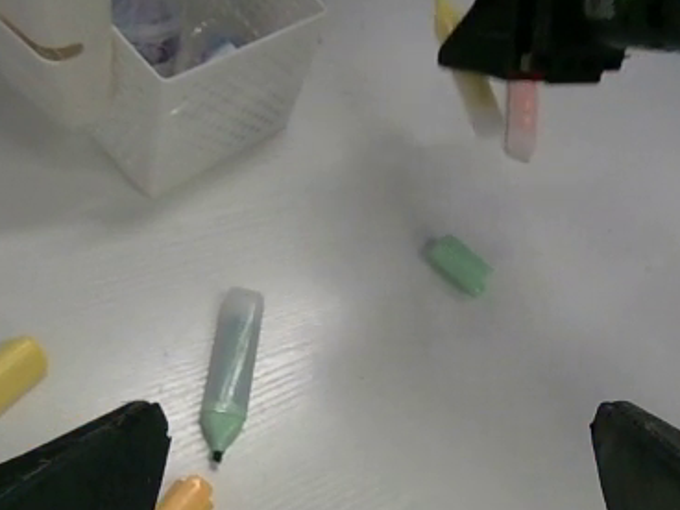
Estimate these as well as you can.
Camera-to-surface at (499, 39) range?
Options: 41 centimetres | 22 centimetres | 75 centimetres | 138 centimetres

41 centimetres

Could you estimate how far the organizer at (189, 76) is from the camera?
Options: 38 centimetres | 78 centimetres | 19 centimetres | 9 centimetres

38 centimetres

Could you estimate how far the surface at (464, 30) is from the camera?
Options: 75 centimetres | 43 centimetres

43 centimetres

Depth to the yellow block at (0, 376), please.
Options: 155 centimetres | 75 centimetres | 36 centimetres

36 centimetres

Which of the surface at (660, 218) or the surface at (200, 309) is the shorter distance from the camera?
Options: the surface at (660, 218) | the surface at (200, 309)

the surface at (200, 309)

